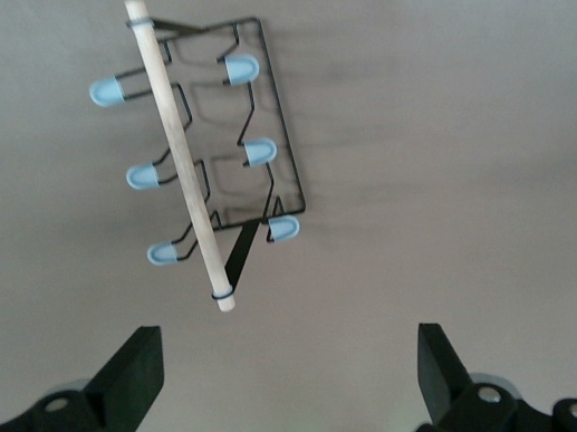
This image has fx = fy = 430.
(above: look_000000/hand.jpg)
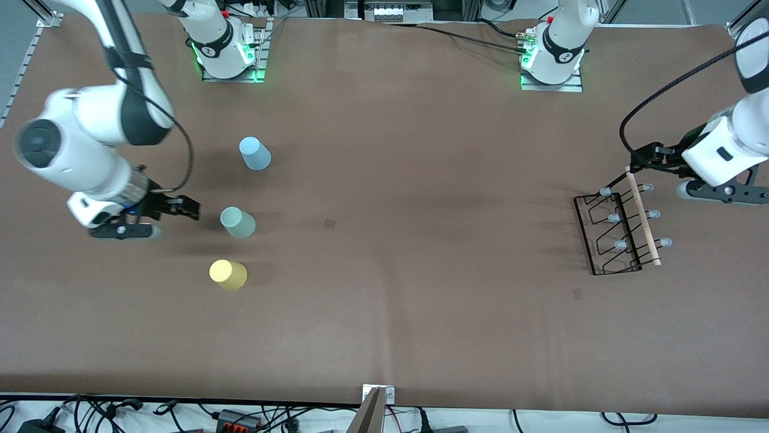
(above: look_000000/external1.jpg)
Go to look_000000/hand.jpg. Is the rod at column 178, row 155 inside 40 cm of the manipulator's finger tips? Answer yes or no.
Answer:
yes
